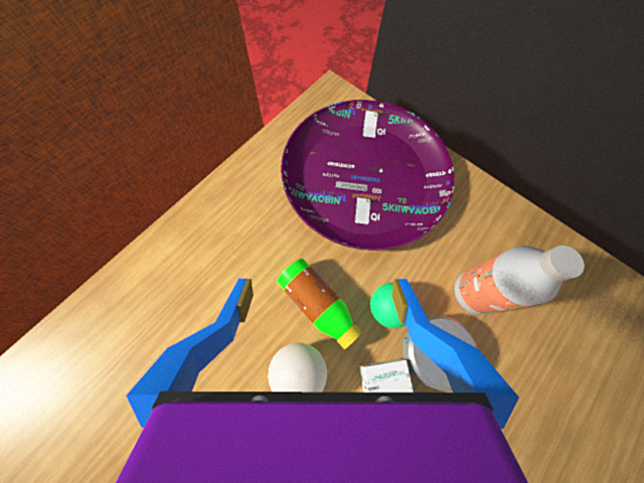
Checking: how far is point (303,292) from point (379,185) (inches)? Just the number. 8.3
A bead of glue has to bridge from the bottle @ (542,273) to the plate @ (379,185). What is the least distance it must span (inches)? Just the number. 2.8
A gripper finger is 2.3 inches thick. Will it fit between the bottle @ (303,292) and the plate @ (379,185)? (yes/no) no
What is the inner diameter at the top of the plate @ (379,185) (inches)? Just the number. 9.9
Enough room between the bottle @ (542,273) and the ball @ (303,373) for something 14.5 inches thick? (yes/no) no
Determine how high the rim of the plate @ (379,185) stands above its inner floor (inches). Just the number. 1.0
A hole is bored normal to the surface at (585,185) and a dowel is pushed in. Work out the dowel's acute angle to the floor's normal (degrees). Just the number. 90
